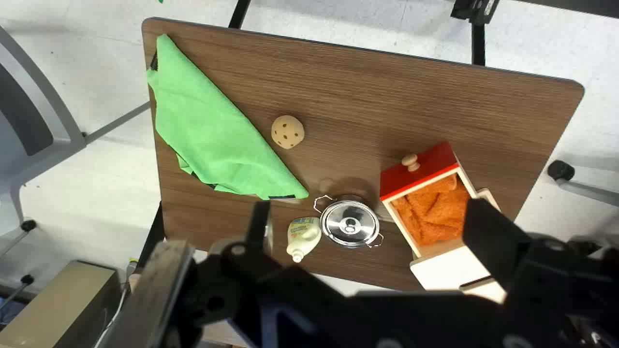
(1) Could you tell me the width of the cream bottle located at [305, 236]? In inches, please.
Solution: 2.3 in
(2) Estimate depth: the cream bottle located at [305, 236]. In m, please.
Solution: 0.642 m
